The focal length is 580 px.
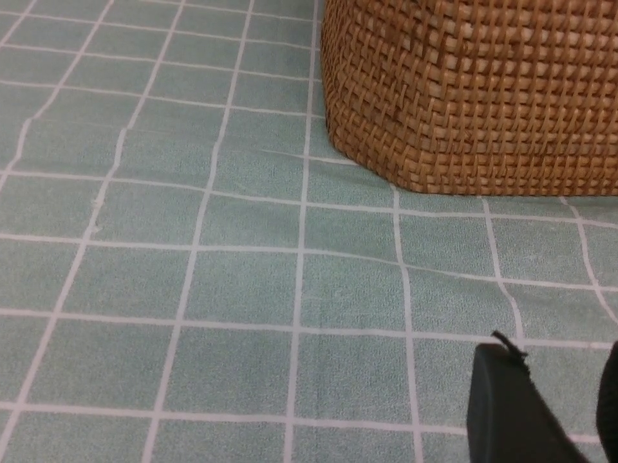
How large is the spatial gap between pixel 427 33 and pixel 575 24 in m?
0.062

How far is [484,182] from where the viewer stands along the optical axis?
0.970 ft

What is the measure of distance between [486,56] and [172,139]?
16.3 centimetres

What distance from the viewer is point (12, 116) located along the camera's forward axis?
0.312 meters

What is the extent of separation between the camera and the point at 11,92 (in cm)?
32.8

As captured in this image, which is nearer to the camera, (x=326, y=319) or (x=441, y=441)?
(x=441, y=441)

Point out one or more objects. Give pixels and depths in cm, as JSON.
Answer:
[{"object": "basket", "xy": [529, 96], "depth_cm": 26.3}]

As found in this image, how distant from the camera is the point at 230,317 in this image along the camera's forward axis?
9.20 inches

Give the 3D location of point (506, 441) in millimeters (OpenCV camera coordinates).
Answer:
(27, 29, 78)

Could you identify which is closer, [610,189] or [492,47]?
[492,47]

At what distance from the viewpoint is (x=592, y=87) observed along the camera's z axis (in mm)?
262

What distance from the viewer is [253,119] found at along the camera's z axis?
0.333 meters

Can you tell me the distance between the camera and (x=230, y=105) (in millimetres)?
341

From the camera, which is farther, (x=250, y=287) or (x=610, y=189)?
(x=610, y=189)

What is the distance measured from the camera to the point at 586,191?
0.305 meters

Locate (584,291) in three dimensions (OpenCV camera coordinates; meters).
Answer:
(0.127, 0.028, 0.263)

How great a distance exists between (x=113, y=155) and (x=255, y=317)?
123mm
